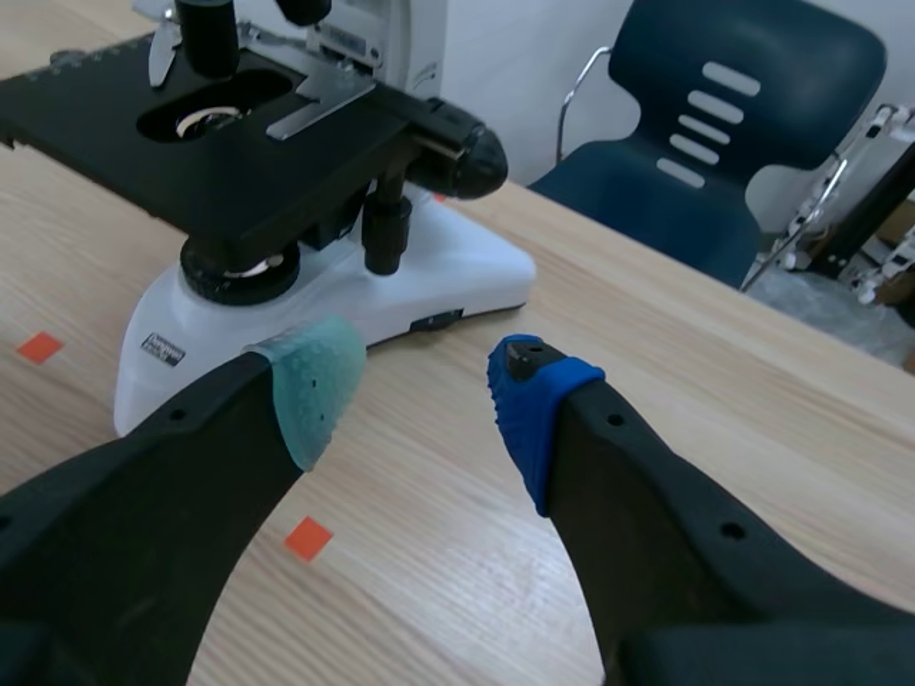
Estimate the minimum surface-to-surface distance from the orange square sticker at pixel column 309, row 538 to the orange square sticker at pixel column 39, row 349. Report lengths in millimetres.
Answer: 197 millimetres
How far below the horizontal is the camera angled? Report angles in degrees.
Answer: 50°
